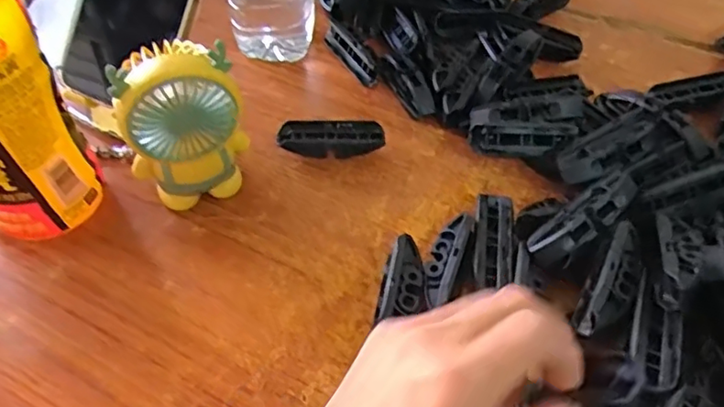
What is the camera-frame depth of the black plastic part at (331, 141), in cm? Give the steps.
Edges: (276, 139), (385, 139)
True span parallel to the image plane ≈ 7.5 cm
Span in the image = 385 − 276 = 109 px
Focal length ≈ 610 px
Distance from the camera = focal length × true span / span in the image = 610 × 7.5 / 109 = 42.0 cm
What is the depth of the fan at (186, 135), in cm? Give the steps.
Edges: (145, 46), (191, 207)
True span parallel to the image plane ≈ 10.0 cm
Span in the image = √((191 − 145)² + (207 − 46)²) = 167 px
Distance from the camera = focal length × true span / span in the image = 610 × 10.0 / 167 = 36.5 cm
